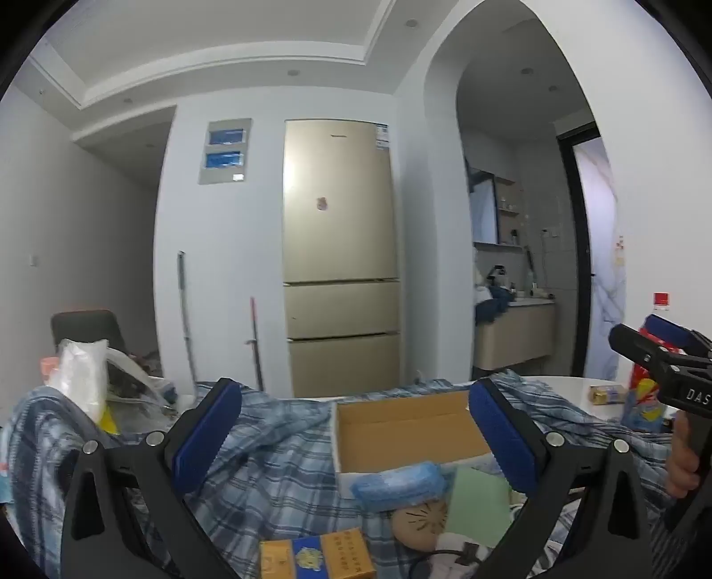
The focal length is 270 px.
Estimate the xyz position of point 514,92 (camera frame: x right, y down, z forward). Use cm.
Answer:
(114.1, -149.4, 128.7)

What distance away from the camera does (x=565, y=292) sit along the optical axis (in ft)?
5.496

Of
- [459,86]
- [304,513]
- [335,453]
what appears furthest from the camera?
[459,86]

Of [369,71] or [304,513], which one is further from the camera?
[369,71]

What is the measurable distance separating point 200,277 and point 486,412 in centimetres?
176.1

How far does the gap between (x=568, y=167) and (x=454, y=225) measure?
127.9cm

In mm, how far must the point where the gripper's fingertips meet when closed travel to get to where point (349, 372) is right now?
1144

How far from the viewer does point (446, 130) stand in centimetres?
135.9

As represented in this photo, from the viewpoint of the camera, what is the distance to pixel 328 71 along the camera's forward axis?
4.654 ft

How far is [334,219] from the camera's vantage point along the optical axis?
1.181 m

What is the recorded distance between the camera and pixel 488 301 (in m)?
1.445

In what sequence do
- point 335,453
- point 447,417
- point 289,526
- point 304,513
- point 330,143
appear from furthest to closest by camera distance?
point 330,143 > point 447,417 > point 335,453 > point 304,513 > point 289,526

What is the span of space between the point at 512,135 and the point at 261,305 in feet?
8.342

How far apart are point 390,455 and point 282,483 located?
0.475ft

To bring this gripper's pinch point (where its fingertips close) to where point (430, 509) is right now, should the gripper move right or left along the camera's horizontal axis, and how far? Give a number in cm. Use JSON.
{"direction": "right", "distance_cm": 7.1}

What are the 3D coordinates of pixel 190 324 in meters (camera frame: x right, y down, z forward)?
(-1.056, 0.152, 1.509)

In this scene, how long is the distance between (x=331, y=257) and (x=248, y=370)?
3.133 feet

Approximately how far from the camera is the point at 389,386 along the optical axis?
4.205 feet

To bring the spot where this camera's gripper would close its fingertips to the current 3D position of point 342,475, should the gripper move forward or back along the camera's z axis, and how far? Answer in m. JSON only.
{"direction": "forward", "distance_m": 0.099}

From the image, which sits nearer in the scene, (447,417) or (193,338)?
(447,417)

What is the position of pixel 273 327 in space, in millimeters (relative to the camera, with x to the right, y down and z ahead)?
(-511, 163, 1626)

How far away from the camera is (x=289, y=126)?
109.9 cm

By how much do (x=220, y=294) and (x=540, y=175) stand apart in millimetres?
2627

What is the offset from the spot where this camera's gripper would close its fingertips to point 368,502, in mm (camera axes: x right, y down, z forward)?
(12, 151, 72)

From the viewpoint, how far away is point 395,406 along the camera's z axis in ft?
1.365

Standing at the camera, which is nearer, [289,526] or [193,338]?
[289,526]

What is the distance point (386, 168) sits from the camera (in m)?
1.216
